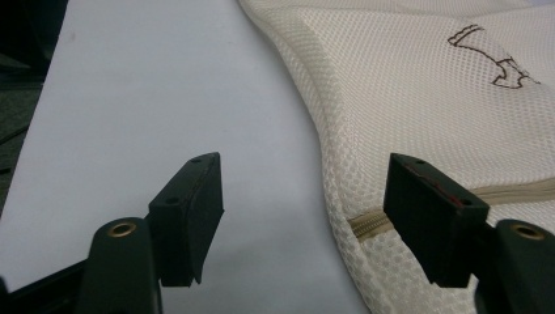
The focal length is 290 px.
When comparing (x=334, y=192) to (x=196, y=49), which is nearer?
(x=334, y=192)

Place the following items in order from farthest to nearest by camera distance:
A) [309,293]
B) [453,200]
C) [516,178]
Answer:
1. [516,178]
2. [309,293]
3. [453,200]

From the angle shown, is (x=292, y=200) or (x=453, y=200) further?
(x=292, y=200)

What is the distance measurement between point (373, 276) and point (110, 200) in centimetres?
12.4

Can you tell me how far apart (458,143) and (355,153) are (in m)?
0.08

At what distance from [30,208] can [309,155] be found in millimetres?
136

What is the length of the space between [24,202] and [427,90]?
0.26 metres

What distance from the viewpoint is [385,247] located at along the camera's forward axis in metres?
0.13

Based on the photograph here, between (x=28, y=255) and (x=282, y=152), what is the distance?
122 mm

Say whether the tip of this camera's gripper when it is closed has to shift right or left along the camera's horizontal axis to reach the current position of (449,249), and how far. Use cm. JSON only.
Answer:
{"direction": "right", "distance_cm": 3.3}

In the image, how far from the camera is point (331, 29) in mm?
238

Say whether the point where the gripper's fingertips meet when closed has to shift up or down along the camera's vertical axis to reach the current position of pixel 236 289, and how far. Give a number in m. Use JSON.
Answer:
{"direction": "down", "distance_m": 0.048}

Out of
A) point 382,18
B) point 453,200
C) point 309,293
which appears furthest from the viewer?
point 382,18

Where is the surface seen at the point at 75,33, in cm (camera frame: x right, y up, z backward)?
(-14.5, 8.8, -20.1)

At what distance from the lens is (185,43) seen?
0.21m

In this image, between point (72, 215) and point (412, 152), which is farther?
point (412, 152)

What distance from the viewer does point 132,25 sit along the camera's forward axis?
0.22 m

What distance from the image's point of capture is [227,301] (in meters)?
0.12

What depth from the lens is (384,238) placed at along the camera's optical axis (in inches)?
5.24

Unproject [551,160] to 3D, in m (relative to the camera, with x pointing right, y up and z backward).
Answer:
(0.174, -0.002, -0.180)

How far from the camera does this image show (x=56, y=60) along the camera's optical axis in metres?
0.18

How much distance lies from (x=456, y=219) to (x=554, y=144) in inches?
7.27

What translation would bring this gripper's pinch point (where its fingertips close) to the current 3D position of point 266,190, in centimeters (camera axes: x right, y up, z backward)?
(-1.5, -1.0, -3.4)

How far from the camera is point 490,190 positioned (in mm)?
163

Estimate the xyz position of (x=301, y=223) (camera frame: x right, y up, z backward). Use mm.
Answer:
(12, -32, -139)

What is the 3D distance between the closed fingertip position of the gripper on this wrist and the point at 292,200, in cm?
3.6

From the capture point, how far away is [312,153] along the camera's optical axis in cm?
16.5
